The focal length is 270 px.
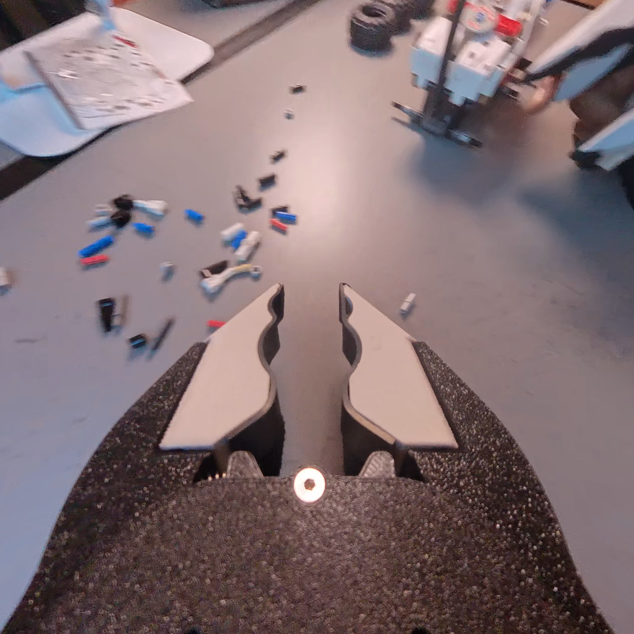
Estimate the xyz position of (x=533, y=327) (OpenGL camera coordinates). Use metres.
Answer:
(0.153, -0.007, -0.188)

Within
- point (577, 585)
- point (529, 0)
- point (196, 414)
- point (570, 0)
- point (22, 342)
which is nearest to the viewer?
point (577, 585)

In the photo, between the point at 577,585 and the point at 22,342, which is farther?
the point at 22,342

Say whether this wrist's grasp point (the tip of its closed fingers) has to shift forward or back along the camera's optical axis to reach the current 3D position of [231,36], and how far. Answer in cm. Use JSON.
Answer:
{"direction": "forward", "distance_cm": 16.4}

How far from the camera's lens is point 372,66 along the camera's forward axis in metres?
0.307

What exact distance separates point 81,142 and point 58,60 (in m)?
0.102

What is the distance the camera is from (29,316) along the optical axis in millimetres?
173

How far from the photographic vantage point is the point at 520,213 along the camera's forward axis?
23.0 centimetres

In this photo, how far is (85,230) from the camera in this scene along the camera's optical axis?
201 millimetres

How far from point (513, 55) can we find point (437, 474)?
0.958 feet

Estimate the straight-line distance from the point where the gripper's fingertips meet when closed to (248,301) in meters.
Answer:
0.059

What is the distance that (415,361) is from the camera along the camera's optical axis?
87 millimetres

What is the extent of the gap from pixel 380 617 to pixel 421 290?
0.183 meters

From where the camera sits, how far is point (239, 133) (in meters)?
0.252

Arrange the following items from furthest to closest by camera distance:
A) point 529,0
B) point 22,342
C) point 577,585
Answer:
point 529,0, point 22,342, point 577,585

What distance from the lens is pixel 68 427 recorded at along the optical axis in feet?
0.490

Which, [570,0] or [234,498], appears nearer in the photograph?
[234,498]

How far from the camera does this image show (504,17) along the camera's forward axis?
0.192 m

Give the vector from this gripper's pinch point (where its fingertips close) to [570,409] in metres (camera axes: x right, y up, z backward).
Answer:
(0.159, -0.073, -0.014)

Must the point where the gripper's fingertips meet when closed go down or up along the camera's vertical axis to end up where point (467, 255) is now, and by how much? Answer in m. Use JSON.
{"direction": "up", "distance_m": 0.035}

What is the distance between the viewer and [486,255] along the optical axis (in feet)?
0.693

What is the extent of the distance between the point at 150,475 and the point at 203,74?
1.248ft

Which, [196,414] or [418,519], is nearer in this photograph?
[418,519]

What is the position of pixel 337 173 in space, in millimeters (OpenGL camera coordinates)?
(19, 128, -238)

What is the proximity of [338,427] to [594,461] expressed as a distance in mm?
151

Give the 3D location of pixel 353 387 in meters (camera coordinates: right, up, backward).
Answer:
(0.011, -0.021, -0.079)

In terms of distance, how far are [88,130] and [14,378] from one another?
0.217 metres
